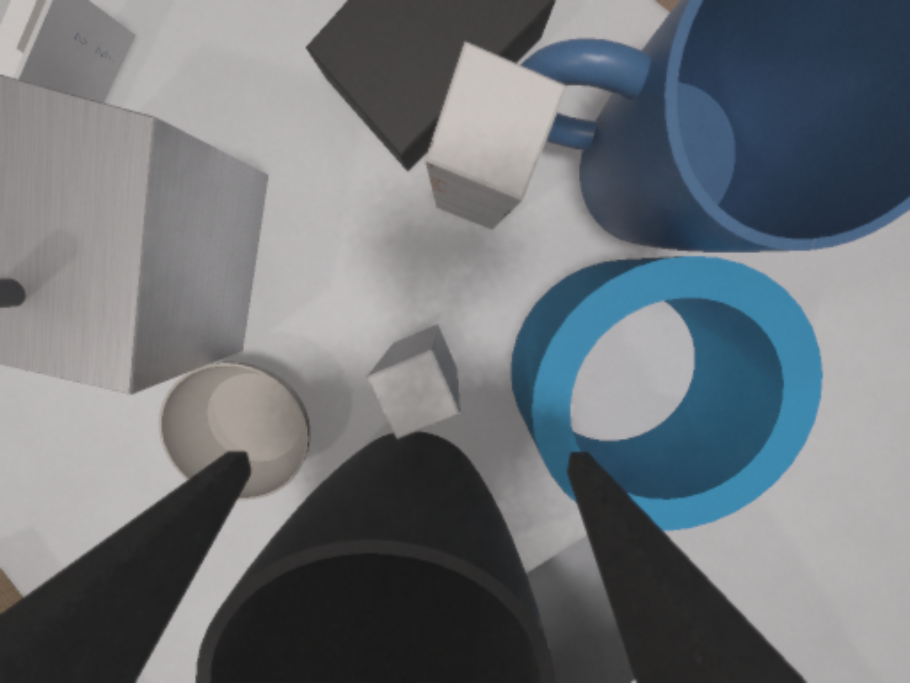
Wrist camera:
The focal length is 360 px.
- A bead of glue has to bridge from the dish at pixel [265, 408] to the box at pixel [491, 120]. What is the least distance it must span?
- ~10.0 cm.
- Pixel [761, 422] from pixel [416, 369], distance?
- ~13.1 cm.
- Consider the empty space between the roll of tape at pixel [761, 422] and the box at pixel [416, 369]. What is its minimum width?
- ~2.6 cm.
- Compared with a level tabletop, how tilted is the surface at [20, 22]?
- ~0 degrees.
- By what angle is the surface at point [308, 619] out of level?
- ~82 degrees.
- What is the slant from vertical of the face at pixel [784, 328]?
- ~90 degrees.
